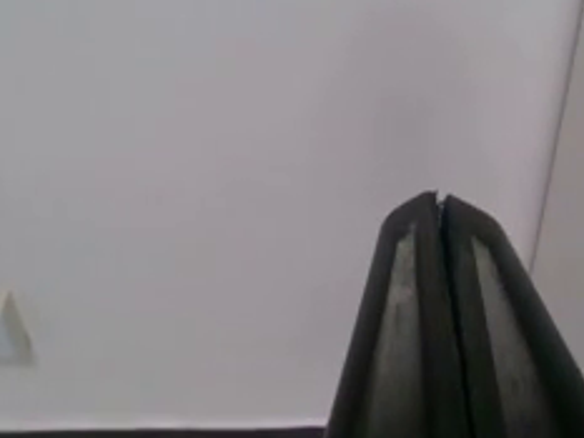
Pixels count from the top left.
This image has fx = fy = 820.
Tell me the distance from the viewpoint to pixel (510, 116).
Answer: About 77.0 cm
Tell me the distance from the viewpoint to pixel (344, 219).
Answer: About 86.7 cm
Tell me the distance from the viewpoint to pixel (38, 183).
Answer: About 85.9 cm
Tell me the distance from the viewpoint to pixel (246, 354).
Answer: About 102.9 cm
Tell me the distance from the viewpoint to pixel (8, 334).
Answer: About 97.6 cm
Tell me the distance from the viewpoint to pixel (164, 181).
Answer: About 84.8 cm
